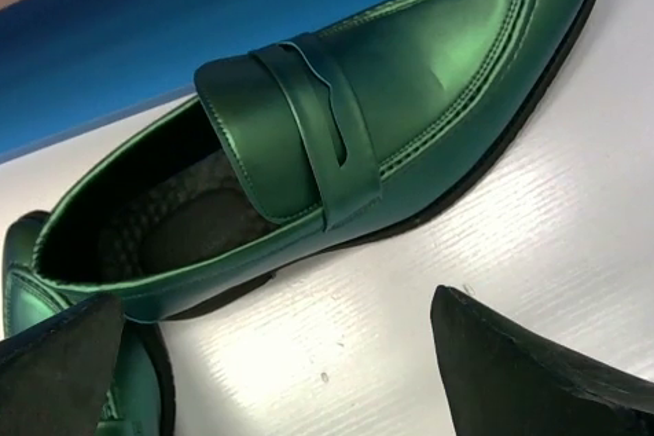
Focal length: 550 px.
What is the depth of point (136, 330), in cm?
31.7
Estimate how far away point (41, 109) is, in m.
0.374
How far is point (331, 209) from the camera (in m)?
0.242
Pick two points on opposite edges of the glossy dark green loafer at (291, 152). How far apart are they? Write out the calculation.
Physical size ≈ 27.6 cm
Edge pixels: (35, 257), (576, 37)
Size in pixels = √((576 - 35)² + (257 - 37)²) = 584 px
